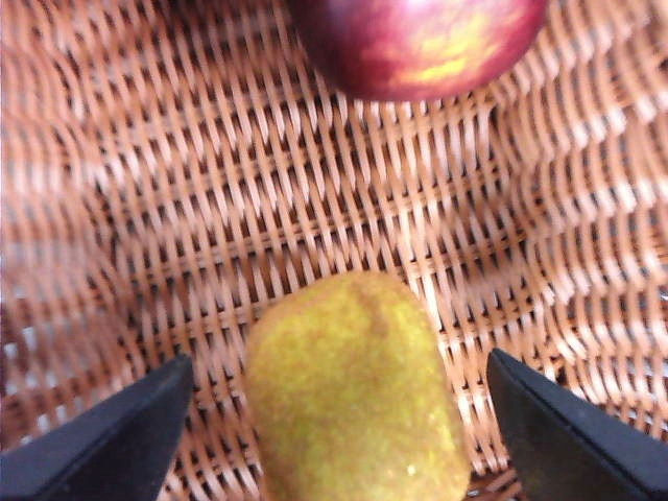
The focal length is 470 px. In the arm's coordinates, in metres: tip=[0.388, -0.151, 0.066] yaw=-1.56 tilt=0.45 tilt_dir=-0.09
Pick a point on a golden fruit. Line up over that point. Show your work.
Golden fruit: pixel (355, 408)
Going straight down, the gripper lands at: (345, 365)
Error right in the picture ≈ 0.001 m
Error up in the picture ≈ -0.007 m
Picture right, in the arm's axes = (cos(yaw), sin(yaw)) = (cos(-1.56), sin(-1.56)) = (0.011, -1.000)
Picture up, in the arm's axes = (-sin(yaw), cos(yaw)) = (1.000, 0.011)
Move = error right · picture right + error up · picture up = 0.001 · (0.011, -1.000) + (-0.007) · (1.000, 0.011) = (-0.007, -0.001) m
New position = tip + move = (0.388, -0.151) + (-0.007, -0.001) = (0.381, -0.152) m
Length of the move = √((-0.007)² + (-0.001)²) = 0.007 m
Lined up before moving (within 0.02 m)? 0.007 < 0.02, so yes
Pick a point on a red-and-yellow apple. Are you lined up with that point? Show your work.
Red-and-yellow apple: pixel (418, 36)
Going straight down, the gripper lands at: (345, 365)
Error right in the picture ≈ 0.015 m
Error up in the picture ≈ 0.076 m
Picture right, in the arm's axes = (cos(yaw), sin(yaw)) = (cos(-1.56), sin(-1.56)) = (0.011, -1.000)
Picture up, in the arm's axes = (-sin(yaw), cos(yaw)) = (1.000, 0.011)
Move = error right · picture right + error up · picture up = 0.015 · (0.011, -1.000) + 0.076 · (1.000, 0.011) = (0.076, -0.014) m
New position = tip + move = (0.388, -0.151) + (0.076, -0.014) = (0.464, -0.165) m
Length of the move = √(0.076² + (-0.014)²) = 0.077 m
Lined up (within 0.02 m)? 0.077 ≥ 0.02, so no
